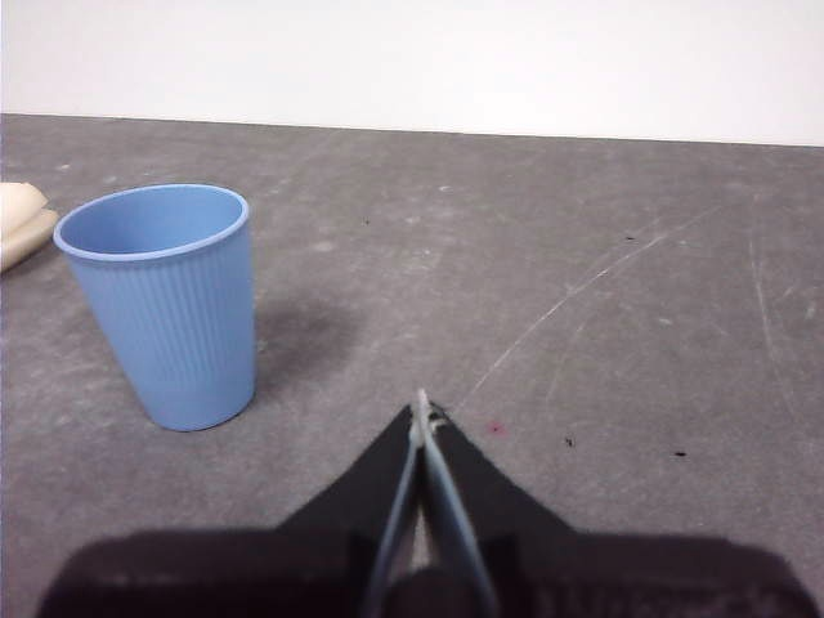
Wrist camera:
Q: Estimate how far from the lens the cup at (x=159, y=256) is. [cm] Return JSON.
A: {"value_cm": 24}
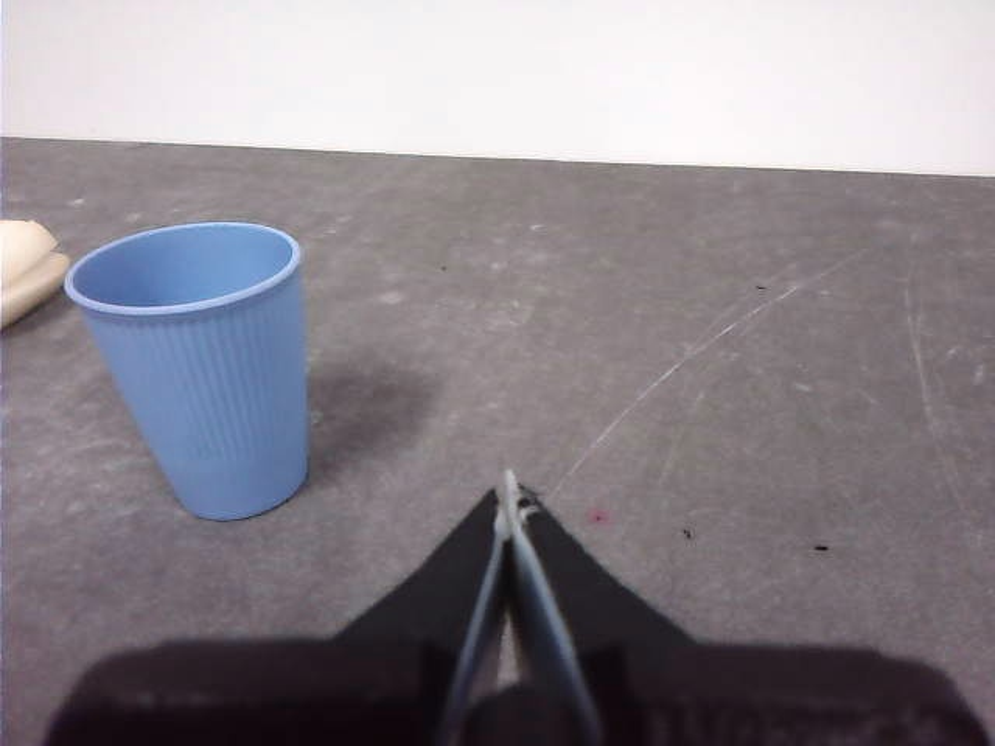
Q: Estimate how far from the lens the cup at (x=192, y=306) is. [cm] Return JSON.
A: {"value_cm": 24}
